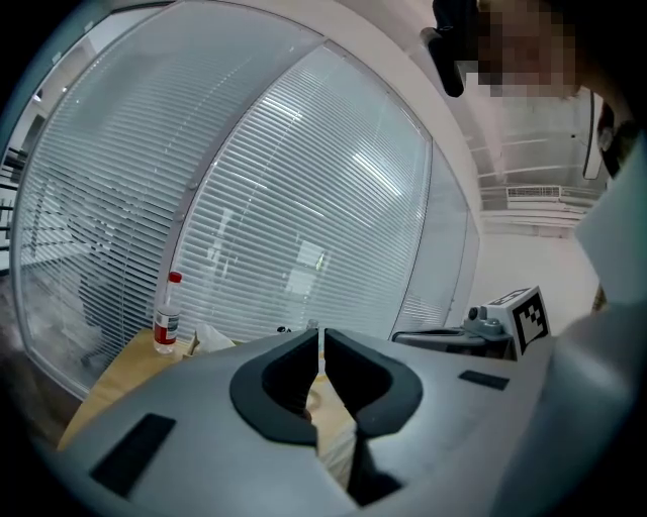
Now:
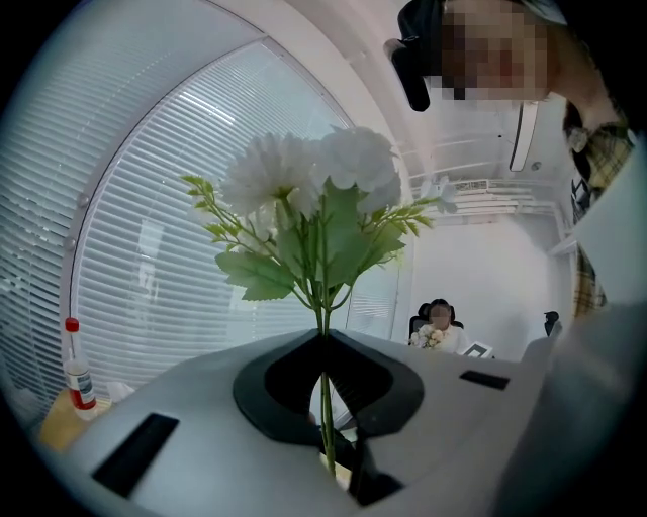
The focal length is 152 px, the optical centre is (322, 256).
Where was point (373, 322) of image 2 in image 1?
[422, 326]
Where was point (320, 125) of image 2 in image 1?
[389, 123]
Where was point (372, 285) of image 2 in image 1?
[427, 288]
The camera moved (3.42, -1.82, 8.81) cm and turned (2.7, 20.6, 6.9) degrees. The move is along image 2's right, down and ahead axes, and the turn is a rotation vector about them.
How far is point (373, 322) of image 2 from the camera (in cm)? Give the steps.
In image 1: (422, 326)
Lens distortion: too large to triangulate
Depth by eye ≈ 111.7 cm
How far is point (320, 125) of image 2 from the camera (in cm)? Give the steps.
In image 1: (389, 123)
Lens distortion: too large to triangulate
Depth by eye ≈ 72.1 cm
